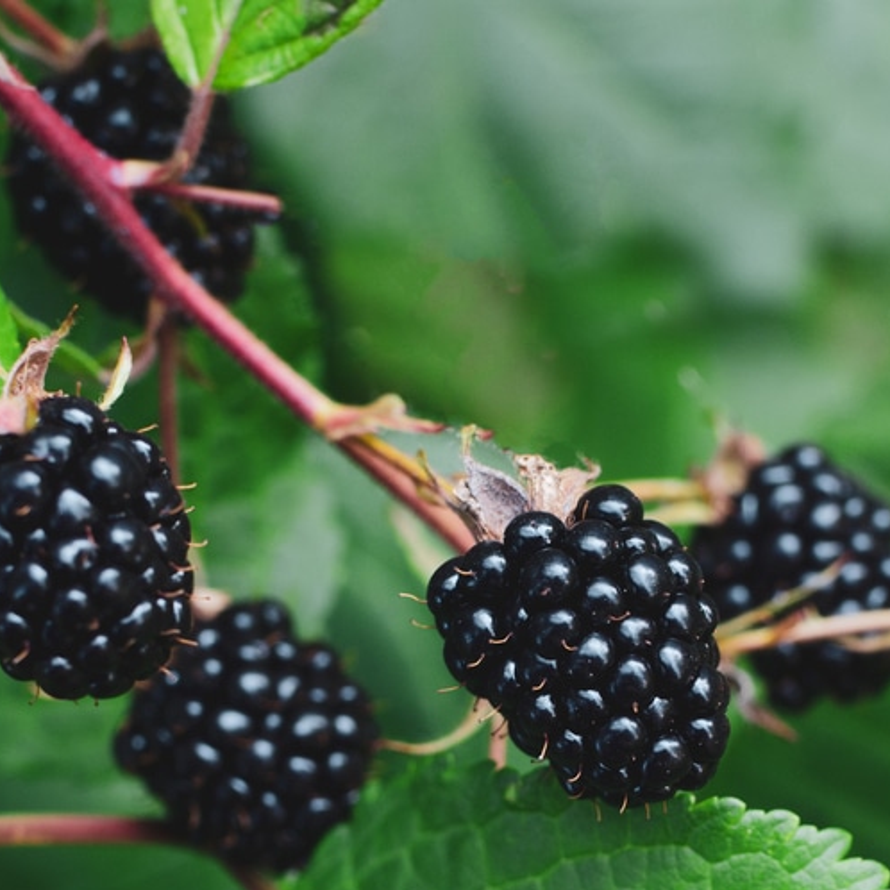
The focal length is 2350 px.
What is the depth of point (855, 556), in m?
0.19
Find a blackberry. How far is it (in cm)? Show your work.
Location: (592, 646)
Edges: (503, 535), (699, 785)
Size in pixels = sqrt((699 - 503)**2 + (785 - 535)**2) = 318 px
True size ~ 2.1 cm
Distance from the camera = focal length * true size / size in pixels = 2350 * 2.1 / 318 = 15.5 cm
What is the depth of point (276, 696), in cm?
18.2
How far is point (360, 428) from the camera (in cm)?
16.5
